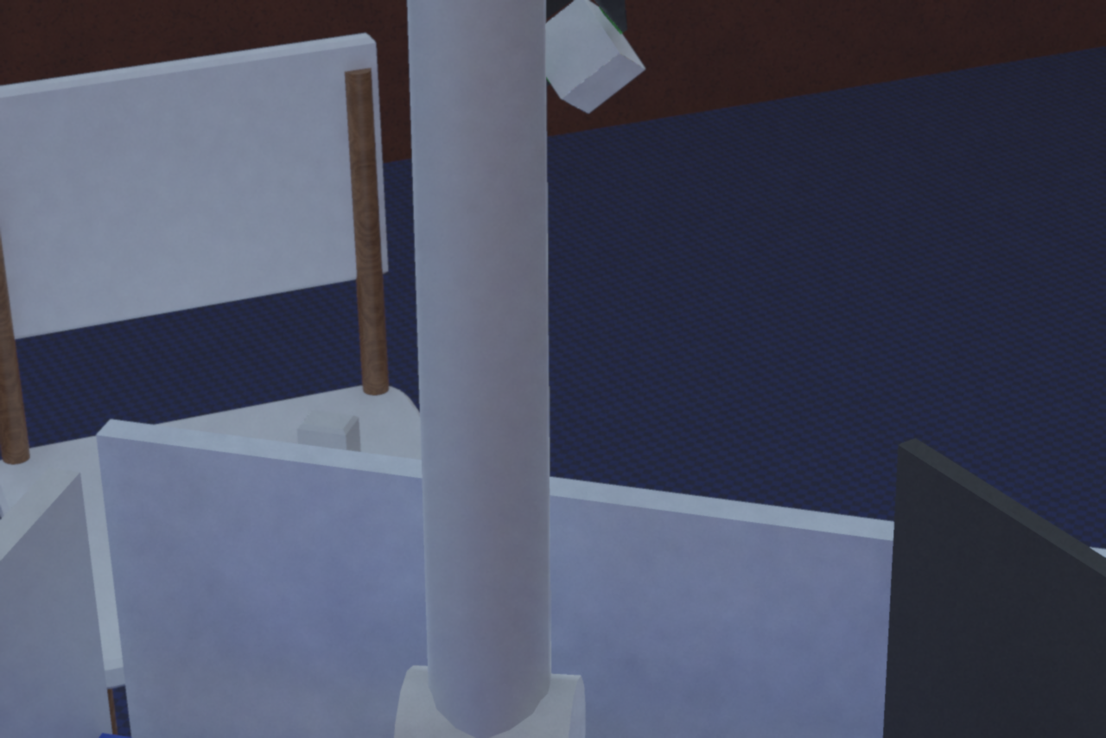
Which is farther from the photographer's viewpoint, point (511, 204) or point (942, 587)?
point (511, 204)

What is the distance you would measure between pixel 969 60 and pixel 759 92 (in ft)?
1.42

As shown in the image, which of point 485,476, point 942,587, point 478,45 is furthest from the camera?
point 485,476

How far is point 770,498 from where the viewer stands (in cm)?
334.5

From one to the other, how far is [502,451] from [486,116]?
0.554ft

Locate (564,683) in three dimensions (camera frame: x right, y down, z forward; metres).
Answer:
(0.006, 0.162, 1.296)

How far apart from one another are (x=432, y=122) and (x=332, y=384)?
251.2 centimetres

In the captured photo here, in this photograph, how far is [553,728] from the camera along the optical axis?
1.27m

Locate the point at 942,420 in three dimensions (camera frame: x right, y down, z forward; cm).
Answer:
(54.5, 7.2, 352.4)

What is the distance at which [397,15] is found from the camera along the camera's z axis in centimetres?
426.2

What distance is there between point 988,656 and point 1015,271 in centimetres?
313.7

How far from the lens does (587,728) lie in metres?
1.50

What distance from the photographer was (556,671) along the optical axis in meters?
1.49

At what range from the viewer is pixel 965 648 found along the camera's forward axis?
2.888 feet

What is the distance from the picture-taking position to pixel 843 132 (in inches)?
175.49

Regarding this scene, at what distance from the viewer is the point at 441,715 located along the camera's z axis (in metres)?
1.28

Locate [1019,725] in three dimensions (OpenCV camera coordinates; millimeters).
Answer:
(160, 123, 865)

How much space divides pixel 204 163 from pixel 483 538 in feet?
4.32

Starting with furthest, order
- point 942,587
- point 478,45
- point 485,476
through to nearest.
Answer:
point 485,476
point 478,45
point 942,587

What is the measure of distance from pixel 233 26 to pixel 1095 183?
1.47 metres

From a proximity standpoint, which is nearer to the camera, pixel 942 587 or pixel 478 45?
pixel 942 587

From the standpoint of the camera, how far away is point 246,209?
2.52m

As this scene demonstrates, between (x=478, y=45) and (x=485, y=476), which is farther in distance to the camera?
(x=485, y=476)
